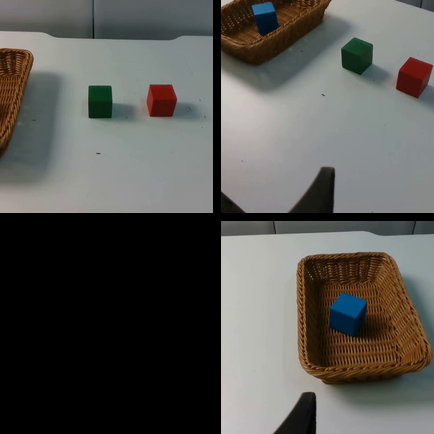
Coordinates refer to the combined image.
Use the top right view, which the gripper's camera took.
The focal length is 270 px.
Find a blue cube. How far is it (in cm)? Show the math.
Location: (265, 17)
Opposite edges: (255, 20), (276, 15)
Size in the image = √((276 − 255)² + (20 − 15)²) = 22 px
Actual size ≈ 5.1 cm
Depth = focal length × actual size ÷ size in the image = 270 × 5.1 ÷ 22 = 62.6 cm
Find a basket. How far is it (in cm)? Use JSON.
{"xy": [299, 24], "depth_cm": 62.6}
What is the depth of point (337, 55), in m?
0.633
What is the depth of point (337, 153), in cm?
45.7
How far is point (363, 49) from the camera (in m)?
0.560
